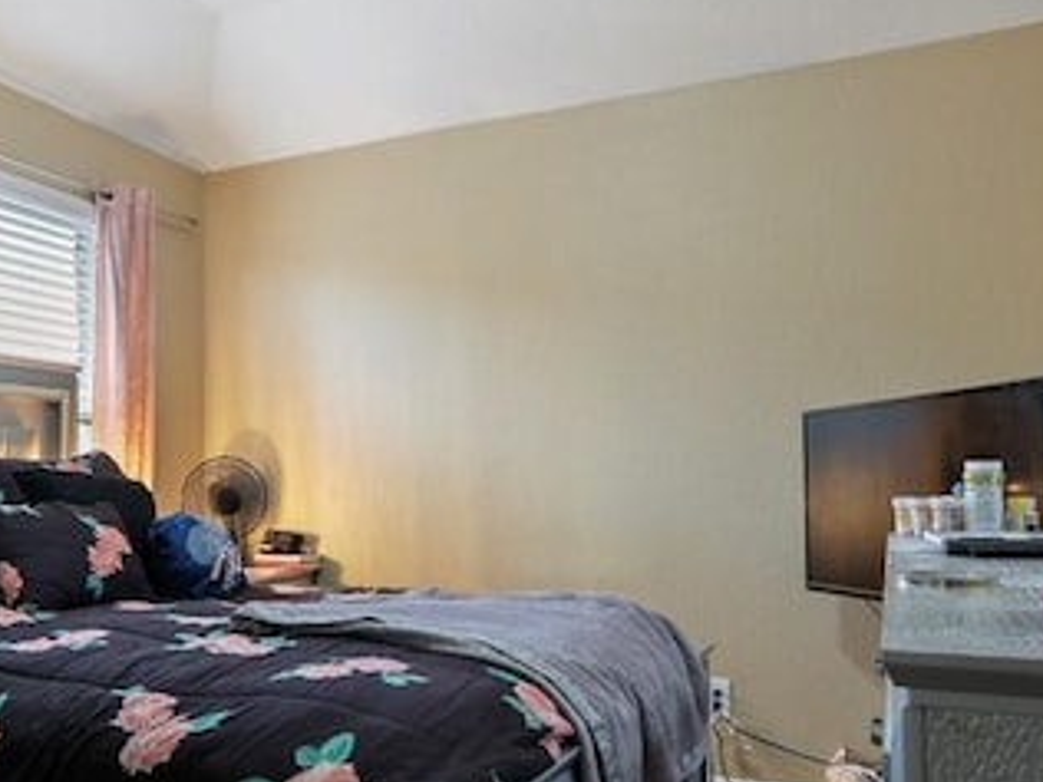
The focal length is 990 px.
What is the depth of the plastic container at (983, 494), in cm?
218.8
